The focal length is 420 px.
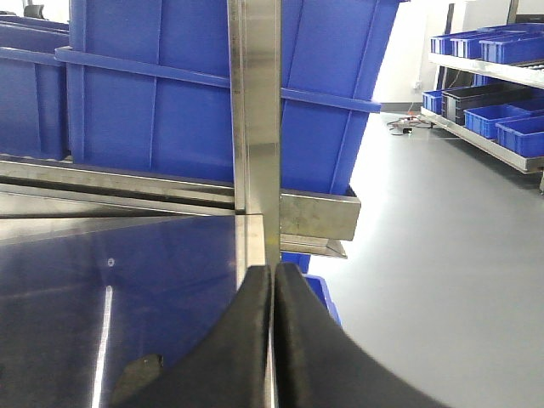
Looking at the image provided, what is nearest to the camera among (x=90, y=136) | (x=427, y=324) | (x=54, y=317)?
(x=54, y=317)

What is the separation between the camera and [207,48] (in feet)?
1.970

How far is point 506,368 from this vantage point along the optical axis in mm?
1514

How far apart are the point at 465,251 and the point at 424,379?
1015 mm

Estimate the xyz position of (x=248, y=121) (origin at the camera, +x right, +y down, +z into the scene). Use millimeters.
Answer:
(-31, -92, 552)

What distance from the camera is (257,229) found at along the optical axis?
0.552m

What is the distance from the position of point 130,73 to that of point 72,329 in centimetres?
37.3

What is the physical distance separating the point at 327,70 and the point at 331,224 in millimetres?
238

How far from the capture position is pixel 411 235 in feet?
7.980

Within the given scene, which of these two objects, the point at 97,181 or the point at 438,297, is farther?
the point at 438,297

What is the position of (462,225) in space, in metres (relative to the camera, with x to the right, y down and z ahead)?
(1.151, 0.213, 2.556)

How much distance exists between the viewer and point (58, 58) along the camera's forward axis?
22.91 inches

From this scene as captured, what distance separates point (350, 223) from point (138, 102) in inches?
14.72

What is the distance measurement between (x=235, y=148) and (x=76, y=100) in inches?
10.00

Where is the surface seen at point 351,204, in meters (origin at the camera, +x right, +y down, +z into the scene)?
(0.125, 0.022, 0.661)

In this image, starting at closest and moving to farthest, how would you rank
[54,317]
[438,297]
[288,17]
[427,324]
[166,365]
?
1. [166,365]
2. [54,317]
3. [288,17]
4. [427,324]
5. [438,297]

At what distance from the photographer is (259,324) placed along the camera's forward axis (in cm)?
8.7

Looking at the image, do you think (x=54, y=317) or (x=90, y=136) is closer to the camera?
(x=54, y=317)

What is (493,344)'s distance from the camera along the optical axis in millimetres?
1626

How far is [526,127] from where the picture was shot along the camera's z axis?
3354 millimetres

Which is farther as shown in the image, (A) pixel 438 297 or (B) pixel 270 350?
(A) pixel 438 297

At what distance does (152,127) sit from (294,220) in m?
0.261

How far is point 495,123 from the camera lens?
3.483m
